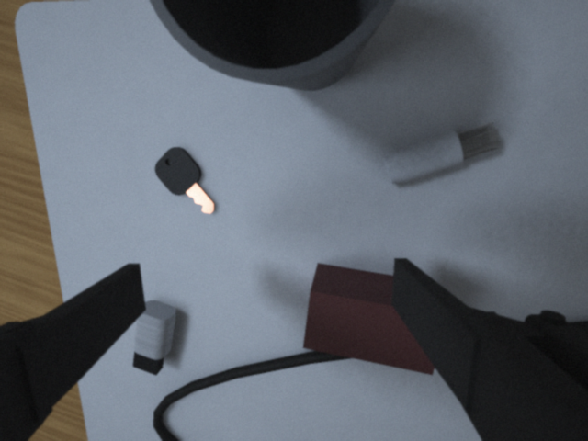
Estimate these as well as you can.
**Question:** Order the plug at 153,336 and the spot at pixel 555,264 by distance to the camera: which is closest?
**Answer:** the spot at pixel 555,264

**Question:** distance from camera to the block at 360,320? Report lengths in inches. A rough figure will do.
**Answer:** 5 in

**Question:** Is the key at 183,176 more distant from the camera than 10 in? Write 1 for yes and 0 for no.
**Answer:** 0

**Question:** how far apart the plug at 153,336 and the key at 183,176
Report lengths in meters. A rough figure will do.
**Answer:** 0.10 m

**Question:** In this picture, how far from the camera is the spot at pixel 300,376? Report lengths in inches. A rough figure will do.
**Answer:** 7 in

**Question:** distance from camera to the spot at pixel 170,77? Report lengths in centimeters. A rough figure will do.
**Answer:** 16 cm

